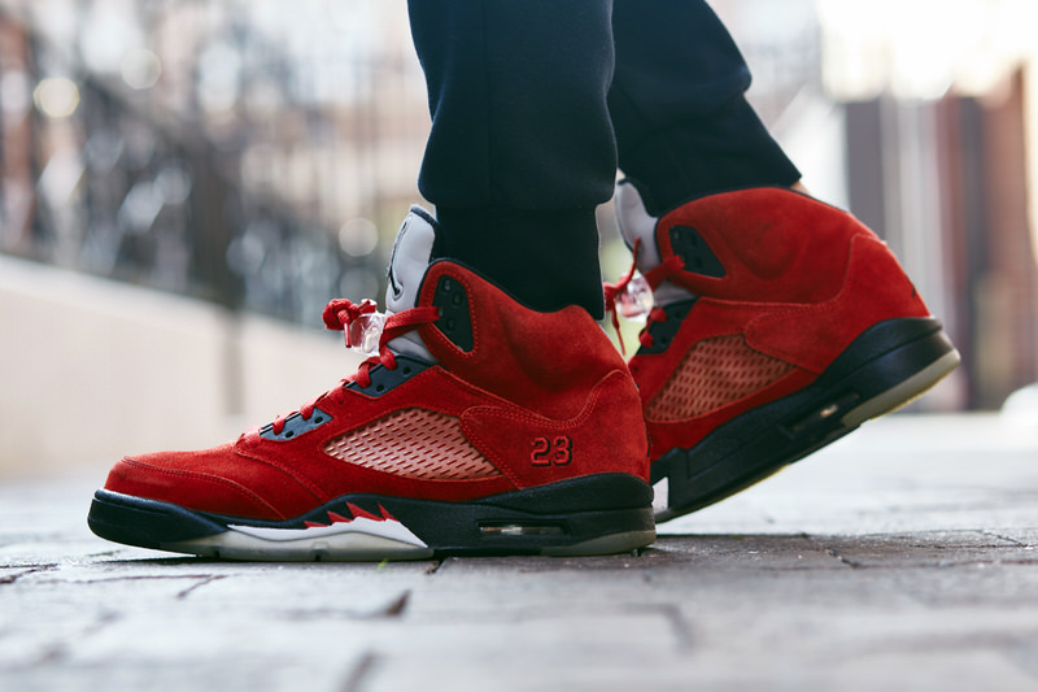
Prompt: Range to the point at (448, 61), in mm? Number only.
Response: 840

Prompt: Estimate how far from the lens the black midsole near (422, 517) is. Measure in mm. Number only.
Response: 863

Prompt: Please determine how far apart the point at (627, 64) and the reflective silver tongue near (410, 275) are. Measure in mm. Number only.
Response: 224

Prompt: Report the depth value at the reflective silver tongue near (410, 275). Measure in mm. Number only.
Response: 874

